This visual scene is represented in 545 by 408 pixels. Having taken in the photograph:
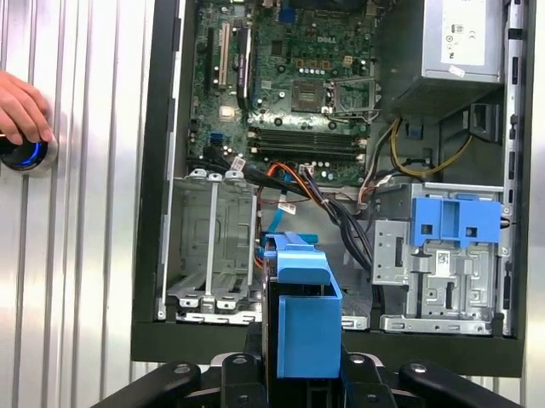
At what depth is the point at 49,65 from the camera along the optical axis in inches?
18.81

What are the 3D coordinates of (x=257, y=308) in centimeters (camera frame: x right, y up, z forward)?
(-1.2, -9.3, 31.1)

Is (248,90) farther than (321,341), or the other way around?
(248,90)

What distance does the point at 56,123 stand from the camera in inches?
18.68

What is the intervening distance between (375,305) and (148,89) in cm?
28.5

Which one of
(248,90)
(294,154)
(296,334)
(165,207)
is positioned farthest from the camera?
(294,154)

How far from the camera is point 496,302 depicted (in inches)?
12.46

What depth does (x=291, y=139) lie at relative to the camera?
18.03 inches

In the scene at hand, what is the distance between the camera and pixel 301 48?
18.48 inches

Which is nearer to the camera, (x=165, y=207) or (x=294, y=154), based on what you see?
(x=165, y=207)

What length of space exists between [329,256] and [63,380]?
0.409 metres

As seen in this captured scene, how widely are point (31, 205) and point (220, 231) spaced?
267 millimetres

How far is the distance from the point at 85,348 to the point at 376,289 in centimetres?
40.4

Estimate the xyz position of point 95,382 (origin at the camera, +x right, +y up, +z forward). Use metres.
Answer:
(-0.244, -0.245, 0.466)

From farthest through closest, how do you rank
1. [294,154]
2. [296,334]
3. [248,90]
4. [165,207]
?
[294,154] → [248,90] → [165,207] → [296,334]

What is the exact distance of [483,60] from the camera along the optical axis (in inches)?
12.97

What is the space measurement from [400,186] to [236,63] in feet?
0.916

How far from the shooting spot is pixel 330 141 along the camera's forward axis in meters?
0.459

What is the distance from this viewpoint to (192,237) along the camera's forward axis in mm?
471

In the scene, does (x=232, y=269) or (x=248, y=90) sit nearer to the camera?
(x=248, y=90)

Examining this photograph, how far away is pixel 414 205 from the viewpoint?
31.5 centimetres

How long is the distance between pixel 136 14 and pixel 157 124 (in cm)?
29.1

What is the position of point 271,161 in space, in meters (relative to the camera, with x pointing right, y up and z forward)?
(0.001, 0.063, 0.459)
